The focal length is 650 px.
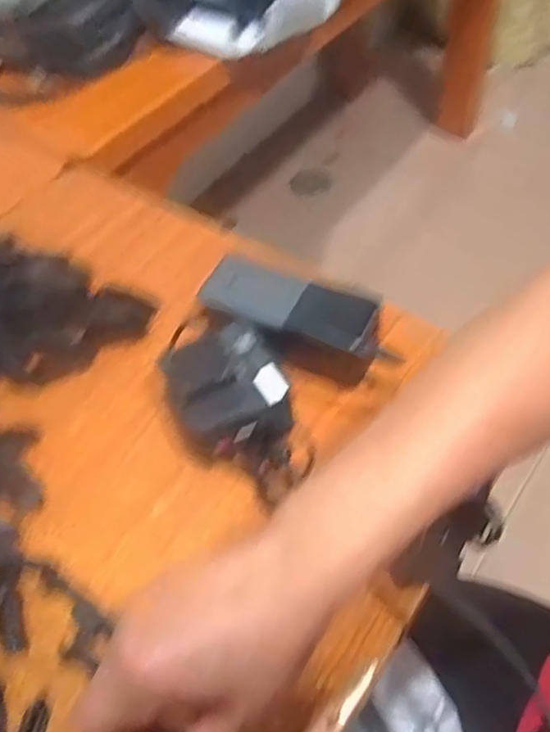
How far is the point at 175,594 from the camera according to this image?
266 mm

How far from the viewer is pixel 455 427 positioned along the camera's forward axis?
0.28 meters

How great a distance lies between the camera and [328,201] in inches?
67.50

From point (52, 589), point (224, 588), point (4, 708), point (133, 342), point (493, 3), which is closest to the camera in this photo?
point (224, 588)

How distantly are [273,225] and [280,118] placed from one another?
24.9 cm

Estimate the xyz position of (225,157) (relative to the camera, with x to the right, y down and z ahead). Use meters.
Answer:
(-0.111, -0.489, 1.653)

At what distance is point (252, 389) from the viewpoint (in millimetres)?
440

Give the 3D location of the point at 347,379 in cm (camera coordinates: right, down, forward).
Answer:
(5.6, 1.2, 48.4)

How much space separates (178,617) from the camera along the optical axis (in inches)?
10.15

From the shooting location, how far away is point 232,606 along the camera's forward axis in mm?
259

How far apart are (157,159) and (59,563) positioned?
0.62m

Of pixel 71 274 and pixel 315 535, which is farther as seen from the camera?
pixel 71 274

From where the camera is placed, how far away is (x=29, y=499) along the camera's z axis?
447 millimetres

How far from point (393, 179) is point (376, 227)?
12.9 cm

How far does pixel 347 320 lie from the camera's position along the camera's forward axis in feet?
1.56

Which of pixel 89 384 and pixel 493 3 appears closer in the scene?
pixel 89 384

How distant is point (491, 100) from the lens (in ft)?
5.89

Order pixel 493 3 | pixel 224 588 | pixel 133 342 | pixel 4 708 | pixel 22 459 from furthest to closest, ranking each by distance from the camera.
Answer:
pixel 493 3
pixel 133 342
pixel 22 459
pixel 4 708
pixel 224 588

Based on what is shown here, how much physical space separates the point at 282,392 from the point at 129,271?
0.698 feet

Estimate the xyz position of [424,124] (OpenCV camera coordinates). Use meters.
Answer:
(0.401, -0.627, 1.771)

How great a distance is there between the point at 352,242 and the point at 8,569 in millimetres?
1436

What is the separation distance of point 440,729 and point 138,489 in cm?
26.9

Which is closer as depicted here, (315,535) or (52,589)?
(315,535)
